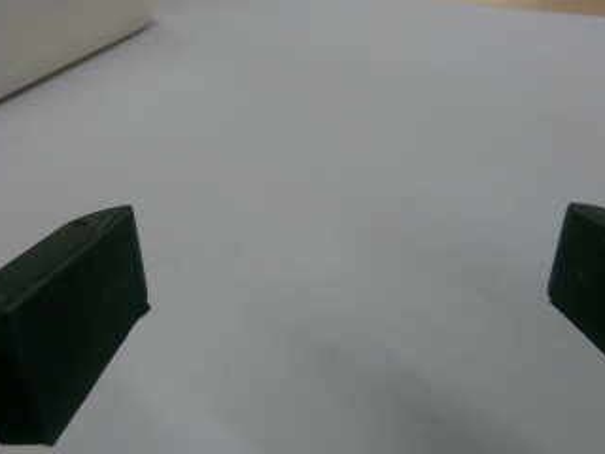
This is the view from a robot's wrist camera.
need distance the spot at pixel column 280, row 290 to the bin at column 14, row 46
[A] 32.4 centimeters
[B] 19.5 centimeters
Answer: A
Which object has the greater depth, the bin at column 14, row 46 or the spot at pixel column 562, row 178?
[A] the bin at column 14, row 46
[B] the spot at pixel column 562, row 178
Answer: A
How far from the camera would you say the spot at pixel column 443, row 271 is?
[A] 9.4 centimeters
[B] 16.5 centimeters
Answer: B
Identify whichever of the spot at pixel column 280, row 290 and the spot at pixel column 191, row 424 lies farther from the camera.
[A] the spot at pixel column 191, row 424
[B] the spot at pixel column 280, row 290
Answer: B
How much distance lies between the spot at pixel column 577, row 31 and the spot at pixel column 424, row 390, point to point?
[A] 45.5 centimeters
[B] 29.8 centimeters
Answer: B
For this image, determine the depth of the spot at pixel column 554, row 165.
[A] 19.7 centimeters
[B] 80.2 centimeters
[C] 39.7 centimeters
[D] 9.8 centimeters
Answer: A
